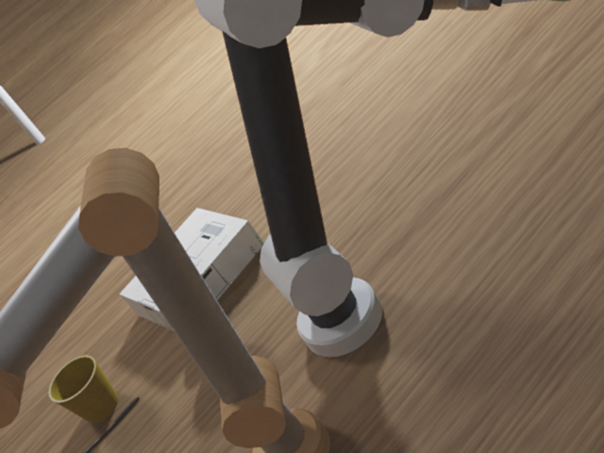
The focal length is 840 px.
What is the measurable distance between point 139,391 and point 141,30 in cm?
149.7

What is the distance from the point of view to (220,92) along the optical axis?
194.4 cm

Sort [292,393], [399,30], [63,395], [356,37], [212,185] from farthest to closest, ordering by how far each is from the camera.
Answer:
[356,37]
[212,185]
[63,395]
[292,393]
[399,30]

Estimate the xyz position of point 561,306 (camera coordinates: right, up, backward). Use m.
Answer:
(0.322, -0.099, -1.037)

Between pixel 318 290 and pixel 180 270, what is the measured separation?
0.932ft

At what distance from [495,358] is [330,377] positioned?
23.1cm

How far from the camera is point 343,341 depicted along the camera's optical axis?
3.716 feet

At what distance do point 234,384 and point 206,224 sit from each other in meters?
0.55

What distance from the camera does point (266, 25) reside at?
0.91 m

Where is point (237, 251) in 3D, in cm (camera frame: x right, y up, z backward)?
(-10.8, -4.2, -139.3)

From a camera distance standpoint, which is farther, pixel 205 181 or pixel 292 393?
pixel 205 181

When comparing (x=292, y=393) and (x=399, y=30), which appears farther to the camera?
(x=292, y=393)

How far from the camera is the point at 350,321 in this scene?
1144 mm

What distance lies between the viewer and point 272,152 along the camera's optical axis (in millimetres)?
1002

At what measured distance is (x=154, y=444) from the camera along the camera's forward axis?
1.21 metres

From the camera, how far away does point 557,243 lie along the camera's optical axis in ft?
3.65

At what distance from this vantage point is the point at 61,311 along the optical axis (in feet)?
2.68

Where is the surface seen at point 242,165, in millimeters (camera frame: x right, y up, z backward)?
(-119, 121, -1658)

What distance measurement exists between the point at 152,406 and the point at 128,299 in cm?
21.5

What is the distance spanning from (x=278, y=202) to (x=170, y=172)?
790 mm

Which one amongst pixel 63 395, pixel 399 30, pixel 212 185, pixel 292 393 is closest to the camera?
pixel 399 30

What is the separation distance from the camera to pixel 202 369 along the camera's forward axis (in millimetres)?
934
